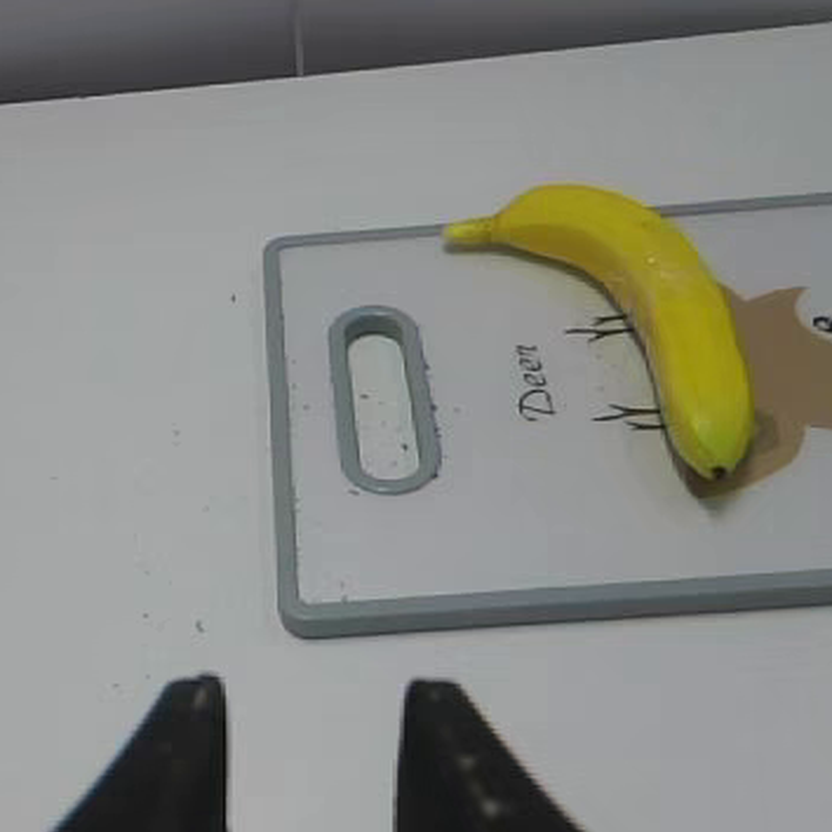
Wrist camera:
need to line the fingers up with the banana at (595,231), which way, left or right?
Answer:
right
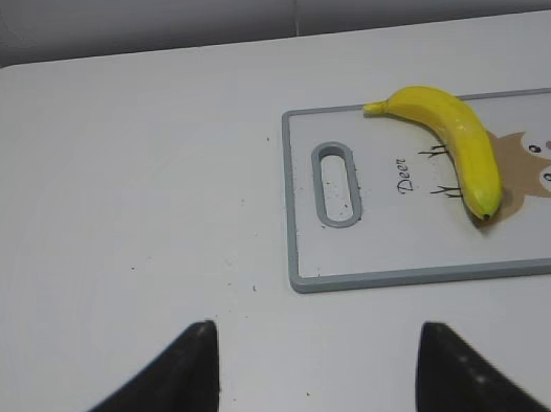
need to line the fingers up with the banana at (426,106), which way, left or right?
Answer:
right
